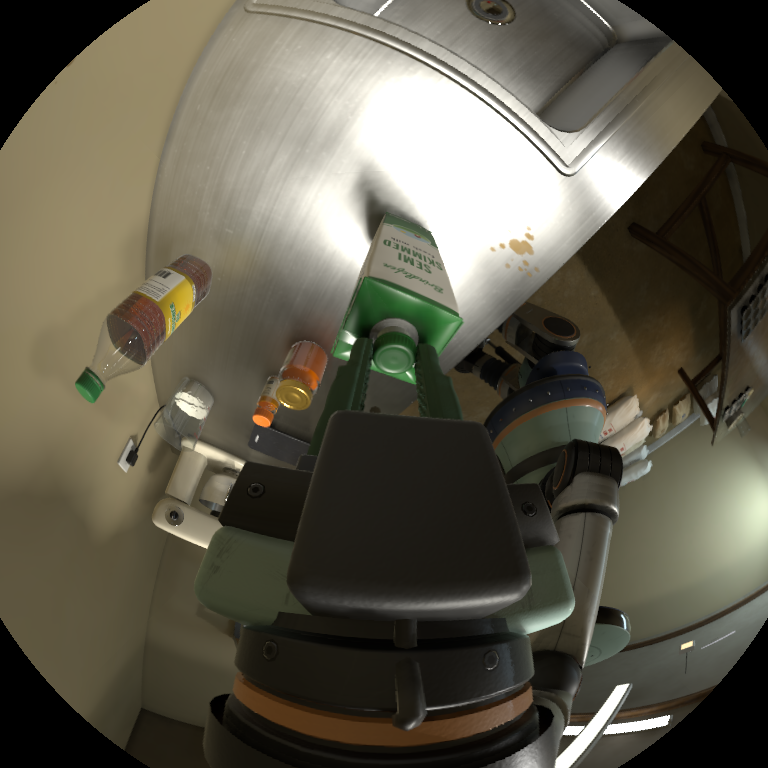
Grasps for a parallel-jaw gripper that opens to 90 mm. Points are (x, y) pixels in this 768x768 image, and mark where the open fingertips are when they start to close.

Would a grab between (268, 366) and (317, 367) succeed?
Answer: No

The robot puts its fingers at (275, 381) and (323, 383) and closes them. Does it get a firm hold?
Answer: Yes

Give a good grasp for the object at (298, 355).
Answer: [[275, 381], [324, 385]]

